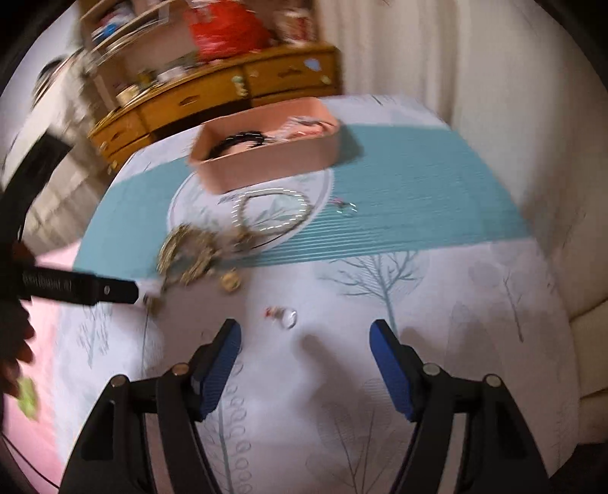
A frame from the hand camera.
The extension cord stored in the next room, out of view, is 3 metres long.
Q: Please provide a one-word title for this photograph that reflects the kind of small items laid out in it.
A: Jewellery
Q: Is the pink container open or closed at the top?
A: Open at the top
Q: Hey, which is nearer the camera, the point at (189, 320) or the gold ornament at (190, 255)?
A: the point at (189, 320)
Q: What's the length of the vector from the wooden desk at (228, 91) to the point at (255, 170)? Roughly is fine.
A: 764 millimeters
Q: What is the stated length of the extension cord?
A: The extension cord is stated to be 3 metres long.
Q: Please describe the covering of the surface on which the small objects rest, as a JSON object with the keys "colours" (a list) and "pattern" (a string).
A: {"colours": ["white", "teal"], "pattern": "trees and leaves"}
